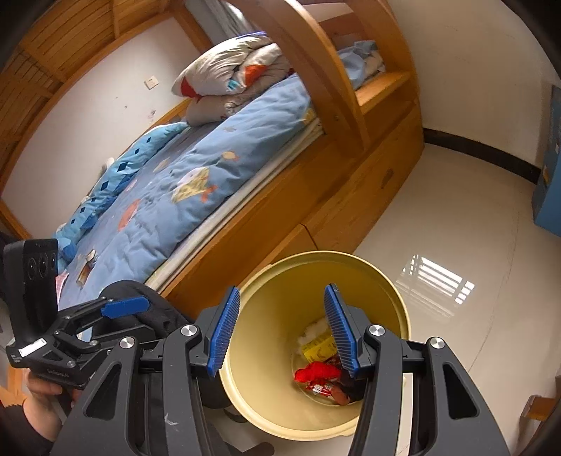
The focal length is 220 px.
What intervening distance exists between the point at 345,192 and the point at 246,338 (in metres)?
0.381

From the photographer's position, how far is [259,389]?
0.999ft

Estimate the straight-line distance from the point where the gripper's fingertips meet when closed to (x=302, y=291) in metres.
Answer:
0.291

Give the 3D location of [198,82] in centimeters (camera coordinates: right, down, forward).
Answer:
(-31.2, -59.3, 63.4)

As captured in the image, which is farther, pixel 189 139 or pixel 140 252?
pixel 189 139

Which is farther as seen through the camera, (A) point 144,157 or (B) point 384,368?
(A) point 144,157

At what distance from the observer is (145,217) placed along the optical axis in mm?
445

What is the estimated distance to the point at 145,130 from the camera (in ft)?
3.974

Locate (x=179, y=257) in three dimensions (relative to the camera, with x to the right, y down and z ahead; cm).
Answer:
(-17.8, 3.9, 35.4)

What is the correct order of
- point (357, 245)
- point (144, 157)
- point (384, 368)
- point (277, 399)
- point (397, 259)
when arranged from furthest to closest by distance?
point (144, 157)
point (357, 245)
point (397, 259)
point (277, 399)
point (384, 368)

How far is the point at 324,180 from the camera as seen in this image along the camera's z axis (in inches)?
17.79

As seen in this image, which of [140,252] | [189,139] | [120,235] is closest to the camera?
[140,252]

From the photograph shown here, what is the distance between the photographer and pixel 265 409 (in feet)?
0.837

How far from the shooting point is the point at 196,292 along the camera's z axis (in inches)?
14.60

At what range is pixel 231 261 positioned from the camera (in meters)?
0.392

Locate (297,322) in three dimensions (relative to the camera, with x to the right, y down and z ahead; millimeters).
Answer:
(41, 203, 473)

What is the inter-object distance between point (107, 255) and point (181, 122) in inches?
47.12

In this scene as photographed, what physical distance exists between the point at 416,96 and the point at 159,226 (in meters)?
0.798

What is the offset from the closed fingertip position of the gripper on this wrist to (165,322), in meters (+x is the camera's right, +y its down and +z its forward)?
(-0.154, 0.080, 0.112)

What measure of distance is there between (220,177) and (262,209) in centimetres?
9.9

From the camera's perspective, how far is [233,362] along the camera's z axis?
0.301m

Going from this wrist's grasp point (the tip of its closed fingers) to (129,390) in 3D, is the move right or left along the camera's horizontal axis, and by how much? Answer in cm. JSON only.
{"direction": "left", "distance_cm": 4.7}

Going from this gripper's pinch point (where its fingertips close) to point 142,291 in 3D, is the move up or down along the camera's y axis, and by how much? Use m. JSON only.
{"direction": "down", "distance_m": 0.043}

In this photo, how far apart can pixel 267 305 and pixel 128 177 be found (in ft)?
4.206

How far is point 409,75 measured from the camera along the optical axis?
40.1 cm

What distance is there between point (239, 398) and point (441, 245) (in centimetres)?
61.7
